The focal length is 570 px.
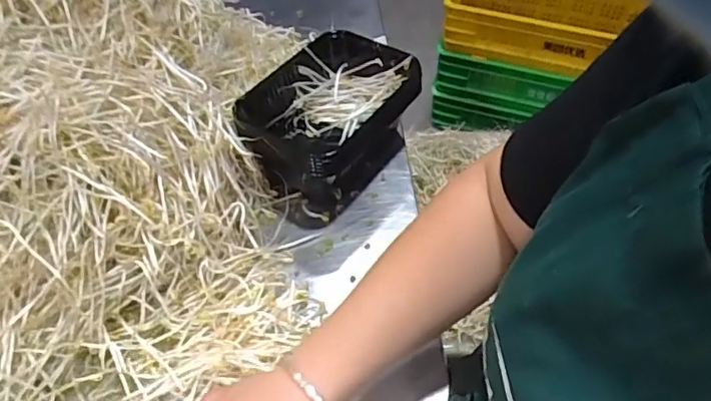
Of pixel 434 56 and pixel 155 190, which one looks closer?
pixel 155 190

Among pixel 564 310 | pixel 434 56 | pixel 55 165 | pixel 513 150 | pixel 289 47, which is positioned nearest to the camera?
pixel 564 310

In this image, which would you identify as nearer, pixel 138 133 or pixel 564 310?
pixel 564 310

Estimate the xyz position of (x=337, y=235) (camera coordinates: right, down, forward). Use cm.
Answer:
(-1.7, 3.3, 54.3)

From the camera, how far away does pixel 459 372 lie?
0.429 meters

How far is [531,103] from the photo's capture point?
5.122ft

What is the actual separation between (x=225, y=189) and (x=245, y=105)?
0.272 feet

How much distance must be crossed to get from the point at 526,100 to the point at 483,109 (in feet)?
0.391

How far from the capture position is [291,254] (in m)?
0.523

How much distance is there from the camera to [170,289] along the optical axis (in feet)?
1.554

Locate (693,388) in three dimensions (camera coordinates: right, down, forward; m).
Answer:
(0.107, 0.059, 0.180)

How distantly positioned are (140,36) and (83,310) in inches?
10.33

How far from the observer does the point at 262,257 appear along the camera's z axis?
0.514 metres

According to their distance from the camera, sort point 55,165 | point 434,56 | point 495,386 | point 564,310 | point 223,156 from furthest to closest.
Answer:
point 434,56, point 223,156, point 55,165, point 495,386, point 564,310

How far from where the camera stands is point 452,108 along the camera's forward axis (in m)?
1.560

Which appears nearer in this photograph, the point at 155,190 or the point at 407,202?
the point at 155,190

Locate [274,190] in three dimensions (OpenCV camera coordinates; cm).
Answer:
(-8.1, -1.0, 57.2)

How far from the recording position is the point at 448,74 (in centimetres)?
150.8

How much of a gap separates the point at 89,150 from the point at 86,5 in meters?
0.182

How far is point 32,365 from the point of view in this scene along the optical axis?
429mm

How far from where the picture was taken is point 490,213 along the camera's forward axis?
37.9cm

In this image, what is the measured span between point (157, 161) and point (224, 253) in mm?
99

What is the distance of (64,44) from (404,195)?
352 mm
